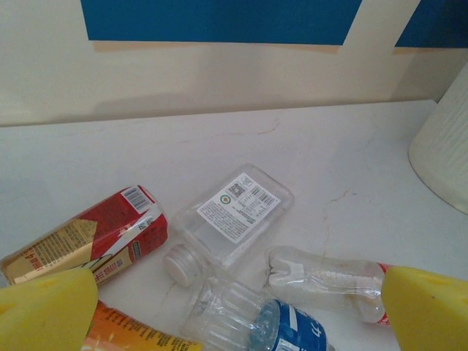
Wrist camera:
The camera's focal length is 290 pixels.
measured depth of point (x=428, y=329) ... 7.4 cm
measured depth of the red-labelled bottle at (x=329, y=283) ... 28.7 cm
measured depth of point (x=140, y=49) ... 41.1 cm
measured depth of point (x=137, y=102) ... 47.1 cm
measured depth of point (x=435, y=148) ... 46.7 cm
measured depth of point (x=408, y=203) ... 45.0 cm
